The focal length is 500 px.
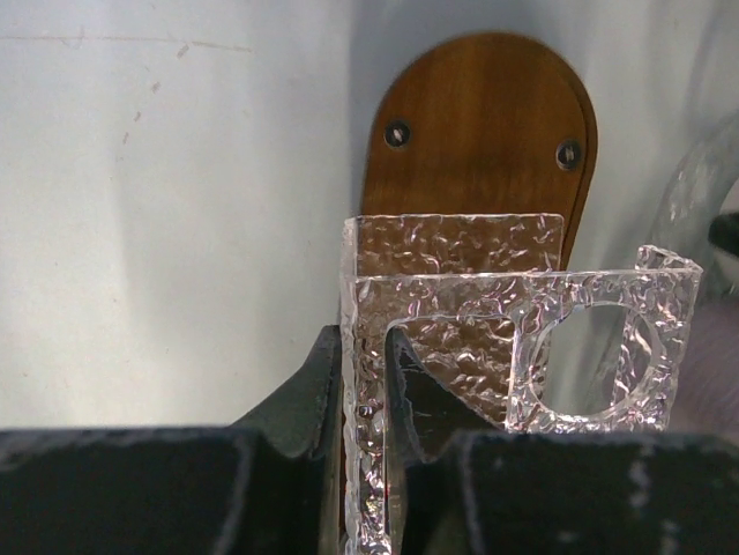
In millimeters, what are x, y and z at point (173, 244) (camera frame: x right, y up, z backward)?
(-95, 16, -241)

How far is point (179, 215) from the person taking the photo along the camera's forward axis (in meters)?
0.236

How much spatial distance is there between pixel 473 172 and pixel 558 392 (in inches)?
5.95

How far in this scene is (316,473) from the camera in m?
0.045

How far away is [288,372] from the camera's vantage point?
0.271m

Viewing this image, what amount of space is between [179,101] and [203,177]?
3.4 cm

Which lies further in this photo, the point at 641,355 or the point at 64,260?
the point at 64,260

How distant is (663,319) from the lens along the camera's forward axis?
13.5cm

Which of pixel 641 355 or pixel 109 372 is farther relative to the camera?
pixel 109 372

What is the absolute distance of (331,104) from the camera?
0.226 m

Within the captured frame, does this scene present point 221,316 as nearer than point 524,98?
No

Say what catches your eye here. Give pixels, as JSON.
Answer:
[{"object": "dimpled clear box", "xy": [460, 250]}, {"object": "clear holder", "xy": [460, 289]}]

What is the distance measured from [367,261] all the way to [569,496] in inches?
7.00

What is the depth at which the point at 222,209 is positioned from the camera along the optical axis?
0.237 meters

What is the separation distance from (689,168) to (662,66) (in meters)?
0.054

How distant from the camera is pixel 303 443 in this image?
69mm

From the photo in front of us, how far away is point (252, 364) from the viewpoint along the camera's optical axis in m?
0.267

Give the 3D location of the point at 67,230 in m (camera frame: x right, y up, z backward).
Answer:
(-0.142, 0.022, -0.234)
